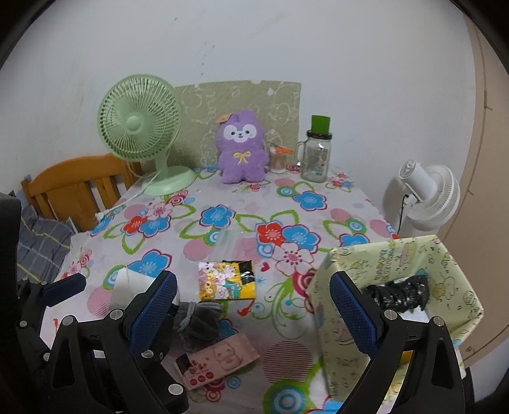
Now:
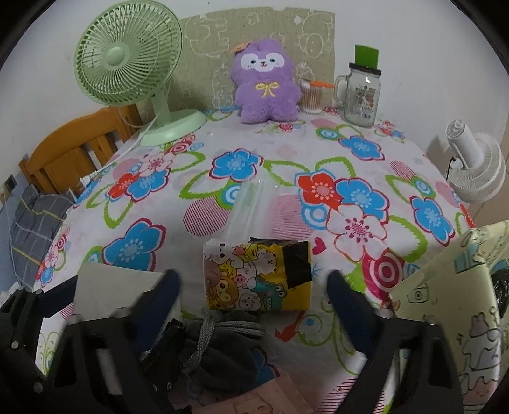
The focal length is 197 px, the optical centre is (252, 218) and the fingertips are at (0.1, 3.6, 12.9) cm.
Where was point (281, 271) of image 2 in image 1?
[238, 276]
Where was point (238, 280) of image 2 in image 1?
[216, 281]
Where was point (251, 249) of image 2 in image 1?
[222, 265]
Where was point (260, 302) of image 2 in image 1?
[228, 292]
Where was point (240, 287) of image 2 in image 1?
[217, 284]
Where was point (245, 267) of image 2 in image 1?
[219, 274]
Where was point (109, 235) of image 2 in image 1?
[129, 258]
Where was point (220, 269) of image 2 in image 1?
[207, 275]
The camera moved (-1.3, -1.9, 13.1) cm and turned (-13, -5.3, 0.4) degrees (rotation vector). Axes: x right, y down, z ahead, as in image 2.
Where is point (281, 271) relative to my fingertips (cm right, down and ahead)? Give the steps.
Match in image 1: (238, 276)
Lens distortion: small
With the camera's turn undone = (238, 276) rotated by (13, 5.3, -0.4) degrees = (257, 230)
Disparity in y = 230 − 271 = -41 px
Pixels from centre = 230 − 218 = 12 px
Depth = (focal length × move down − pixels from centre × move ahead) ÷ disparity = (197 × (-1.9) − 12 × 13.1) ÷ (-41) = (-374.3 − 157.2) ÷ (-41) = -531.5 ÷ (-41) = 13.0 cm
Right of the camera = (x − centre x) × depth ÷ focal length = (281 − 252) × 13.0 ÷ 197 = 1.9 cm
Down from the camera = (y − centre y) × depth ÷ focal length = (271 − 218) × 13.0 ÷ 197 = 3.5 cm
From the fingertips = (right, down, depth) − fingertips = (1.9, 3.5, 13.0) − (0.1, 3.6, 12.9) = (1.8, -0.1, 0.1) cm
Between the fingers? yes
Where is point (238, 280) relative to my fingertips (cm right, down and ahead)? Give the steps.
Match in image 1: (216, 281)
Lens distortion: small
With the camera's turn undone = (216, 281) rotated by (13, 5.3, -0.4) degrees = (236, 234)
Disparity in y = 234 − 280 = -46 px
Pixels from centre = 234 − 218 = 16 px
Depth = (focal length × move down − pixels from centre × move ahead) ÷ disparity = (197 × (-1.9) − 16 × 13.1) ÷ (-46) = (-374.3 − 209.6) ÷ (-46) = -583.9 ÷ (-46) = 12.7 cm
Right of the camera = (x − centre x) × depth ÷ focal length = (238 − 252) × 12.7 ÷ 197 = -0.9 cm
Down from the camera = (y − centre y) × depth ÷ focal length = (280 − 218) × 12.7 ÷ 197 = 4.0 cm
From the fingertips = (right, down, depth) − fingertips = (-0.9, 4.0, 12.7) − (0.1, 3.6, 12.9) = (-1.0, 0.4, -0.2) cm
Between the fingers? yes
